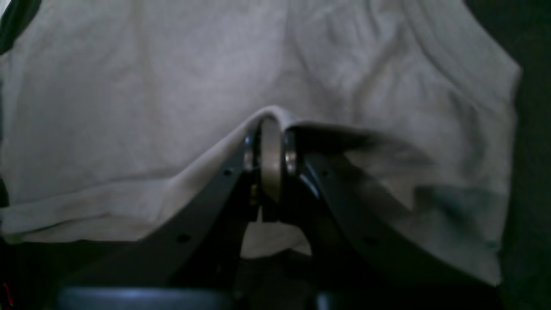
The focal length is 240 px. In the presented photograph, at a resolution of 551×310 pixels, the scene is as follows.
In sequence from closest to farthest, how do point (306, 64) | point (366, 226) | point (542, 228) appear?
point (366, 226) < point (542, 228) < point (306, 64)

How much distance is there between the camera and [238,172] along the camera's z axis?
8.3 cm

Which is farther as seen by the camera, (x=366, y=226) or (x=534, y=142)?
(x=534, y=142)

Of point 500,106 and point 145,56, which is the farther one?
point 145,56

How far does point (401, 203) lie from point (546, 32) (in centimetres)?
11.9

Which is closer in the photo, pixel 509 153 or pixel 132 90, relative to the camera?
pixel 509 153

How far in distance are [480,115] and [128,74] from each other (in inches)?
12.55

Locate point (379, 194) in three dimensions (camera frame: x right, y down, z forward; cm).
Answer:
(6.2, 2.3, 14.2)

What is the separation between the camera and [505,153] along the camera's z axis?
0.13 meters

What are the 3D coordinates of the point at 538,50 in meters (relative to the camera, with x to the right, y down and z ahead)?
(0.141, -0.056, 0.123)

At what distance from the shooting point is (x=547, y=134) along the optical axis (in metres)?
0.12

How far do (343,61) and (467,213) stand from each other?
0.389 ft

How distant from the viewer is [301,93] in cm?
18.1

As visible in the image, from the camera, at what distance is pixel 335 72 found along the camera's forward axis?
0.553ft

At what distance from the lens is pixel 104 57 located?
0.923 feet

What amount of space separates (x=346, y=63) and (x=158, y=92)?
18.9 centimetres

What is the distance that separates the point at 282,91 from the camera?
0.616 feet

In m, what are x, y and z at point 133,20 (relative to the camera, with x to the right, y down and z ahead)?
(-0.158, -0.150, 0.260)

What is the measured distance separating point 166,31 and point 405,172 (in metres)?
0.25

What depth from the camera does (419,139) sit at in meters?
0.13

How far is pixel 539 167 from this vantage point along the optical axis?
0.12 m

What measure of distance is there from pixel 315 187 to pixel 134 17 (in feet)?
0.97

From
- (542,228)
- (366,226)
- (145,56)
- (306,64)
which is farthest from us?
(145,56)
